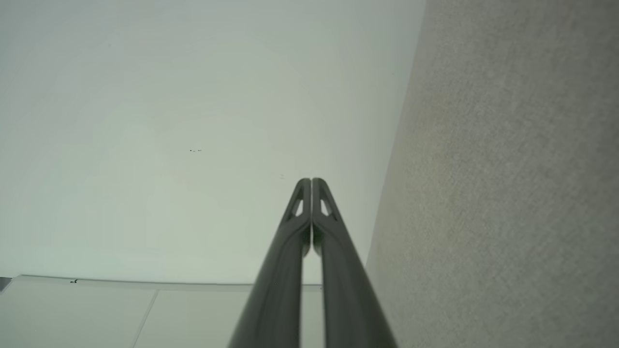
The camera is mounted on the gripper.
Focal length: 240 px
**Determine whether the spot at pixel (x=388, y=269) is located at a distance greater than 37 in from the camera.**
nope

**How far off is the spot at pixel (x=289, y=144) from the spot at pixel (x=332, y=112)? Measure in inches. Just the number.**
5.4

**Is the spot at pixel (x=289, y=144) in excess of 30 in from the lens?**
nope

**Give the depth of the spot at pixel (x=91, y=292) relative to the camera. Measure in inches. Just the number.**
32.6

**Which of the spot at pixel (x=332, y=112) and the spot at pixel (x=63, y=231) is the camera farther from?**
spot at pixel (x=63, y=231)

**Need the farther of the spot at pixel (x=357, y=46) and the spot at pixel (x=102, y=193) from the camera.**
spot at pixel (x=102, y=193)

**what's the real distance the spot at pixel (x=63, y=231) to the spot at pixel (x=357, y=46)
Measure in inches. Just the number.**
42.5

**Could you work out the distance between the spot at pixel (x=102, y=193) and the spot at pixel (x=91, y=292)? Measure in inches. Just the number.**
17.6

